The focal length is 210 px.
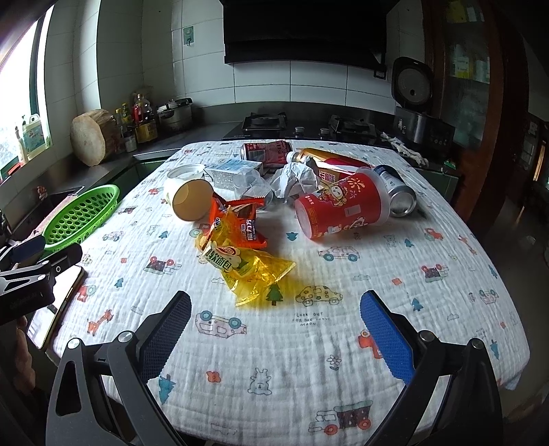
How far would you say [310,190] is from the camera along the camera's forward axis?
29.9 centimetres

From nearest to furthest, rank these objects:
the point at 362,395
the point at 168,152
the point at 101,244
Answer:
the point at 362,395 → the point at 101,244 → the point at 168,152

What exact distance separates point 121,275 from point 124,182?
740 mm

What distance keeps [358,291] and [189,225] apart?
263 millimetres

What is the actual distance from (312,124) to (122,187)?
39.27 inches

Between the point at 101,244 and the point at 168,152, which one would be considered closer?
the point at 101,244

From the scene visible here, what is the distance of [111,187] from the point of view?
0.445 metres

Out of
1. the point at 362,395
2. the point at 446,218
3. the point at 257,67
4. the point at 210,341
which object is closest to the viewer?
the point at 362,395

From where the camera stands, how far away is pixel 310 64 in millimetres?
894

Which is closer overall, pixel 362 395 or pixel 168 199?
pixel 362 395

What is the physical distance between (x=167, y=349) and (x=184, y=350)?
0.117 meters

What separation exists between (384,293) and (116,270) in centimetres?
36.1

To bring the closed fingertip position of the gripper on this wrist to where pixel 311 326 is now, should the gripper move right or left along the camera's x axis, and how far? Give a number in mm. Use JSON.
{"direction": "right", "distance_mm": 36}

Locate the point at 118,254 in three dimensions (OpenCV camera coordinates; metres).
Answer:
(-0.248, 0.034, 0.269)

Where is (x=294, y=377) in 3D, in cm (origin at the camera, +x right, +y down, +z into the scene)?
(1.8, 12.4, 15.1)

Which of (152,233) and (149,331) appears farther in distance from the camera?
(152,233)

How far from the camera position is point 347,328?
186mm

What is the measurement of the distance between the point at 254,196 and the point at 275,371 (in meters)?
0.263

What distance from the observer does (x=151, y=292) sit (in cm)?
22.1

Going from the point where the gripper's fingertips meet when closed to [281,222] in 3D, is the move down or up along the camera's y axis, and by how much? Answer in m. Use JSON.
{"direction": "up", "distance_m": 0.052}

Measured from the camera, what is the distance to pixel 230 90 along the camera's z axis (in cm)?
103.0

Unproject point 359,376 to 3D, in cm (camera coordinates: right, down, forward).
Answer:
(7.6, 12.8, 14.5)

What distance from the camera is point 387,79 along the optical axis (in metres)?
0.868

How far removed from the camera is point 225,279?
205mm

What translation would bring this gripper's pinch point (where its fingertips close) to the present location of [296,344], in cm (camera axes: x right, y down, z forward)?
(2.0, 6.7, 4.7)

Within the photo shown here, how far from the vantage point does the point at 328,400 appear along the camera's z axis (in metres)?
0.131

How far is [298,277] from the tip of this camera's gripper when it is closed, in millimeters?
115
